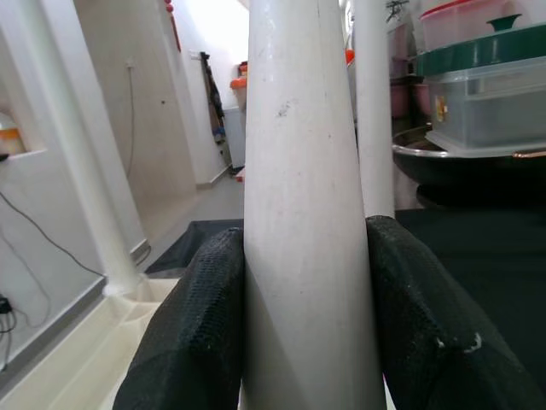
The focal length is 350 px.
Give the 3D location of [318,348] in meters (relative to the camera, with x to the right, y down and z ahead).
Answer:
(0.009, 0.030, 0.070)

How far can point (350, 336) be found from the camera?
7.2 centimetres

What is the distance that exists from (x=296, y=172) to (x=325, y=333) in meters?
0.035

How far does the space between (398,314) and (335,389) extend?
2.0cm

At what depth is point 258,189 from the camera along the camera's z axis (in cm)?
8.2

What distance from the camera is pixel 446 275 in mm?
66

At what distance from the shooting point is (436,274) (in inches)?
2.57

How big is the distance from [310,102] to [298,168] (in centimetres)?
1.7

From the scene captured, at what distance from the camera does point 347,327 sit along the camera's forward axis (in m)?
0.072

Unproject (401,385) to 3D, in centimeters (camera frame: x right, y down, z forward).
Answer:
(2.4, 3.5, 6.6)

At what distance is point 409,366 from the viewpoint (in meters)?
0.063

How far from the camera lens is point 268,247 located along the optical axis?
77 millimetres

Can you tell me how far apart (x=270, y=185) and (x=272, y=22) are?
4.3 cm

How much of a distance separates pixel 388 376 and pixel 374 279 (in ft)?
0.065

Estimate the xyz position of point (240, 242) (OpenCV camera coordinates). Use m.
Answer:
(-0.008, 0.010, 0.083)

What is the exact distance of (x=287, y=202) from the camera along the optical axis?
0.252ft

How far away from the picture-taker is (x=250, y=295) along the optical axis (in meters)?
0.077
